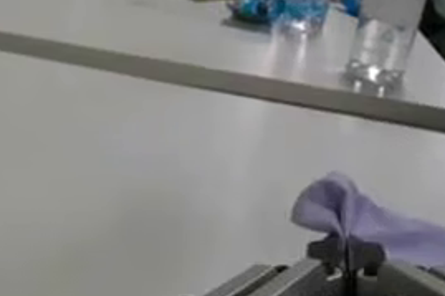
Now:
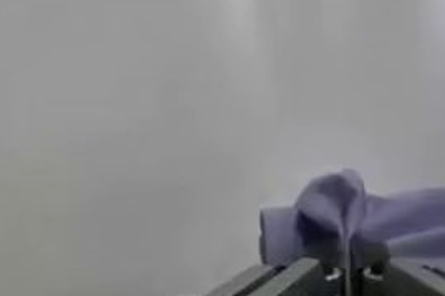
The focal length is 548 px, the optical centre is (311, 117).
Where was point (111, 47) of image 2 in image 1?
[92, 177]
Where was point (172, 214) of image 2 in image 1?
out of view
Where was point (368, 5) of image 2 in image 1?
[373, 197]
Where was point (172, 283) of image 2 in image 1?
out of view
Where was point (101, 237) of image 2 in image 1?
out of view
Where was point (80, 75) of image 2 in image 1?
[46, 207]
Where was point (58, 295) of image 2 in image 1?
out of view
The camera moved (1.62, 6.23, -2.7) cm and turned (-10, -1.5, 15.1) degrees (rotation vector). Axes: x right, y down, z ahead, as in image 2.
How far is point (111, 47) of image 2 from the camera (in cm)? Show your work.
In image 1: (92, 177)
Lens distortion: small
Without the rotation = (92, 177) rotated by (10, 1.5, -15.1) degrees = (121, 134)
Parallax in y = 134 - 47 = 87 px
Pixels from centre = 134 - 117 = 17 px
Depth = (focal length * move down - pixels from centre * move ahead) / parallax = (548 * 6.23 - 17 * (-2.7)) / 87 = (3414.04 - (-45.9)) / 87 = 3459.94 / 87 = 39.8 cm
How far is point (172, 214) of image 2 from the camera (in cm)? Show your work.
In image 1: out of view, so can't triangulate
Depth by eye: about 25.6 cm
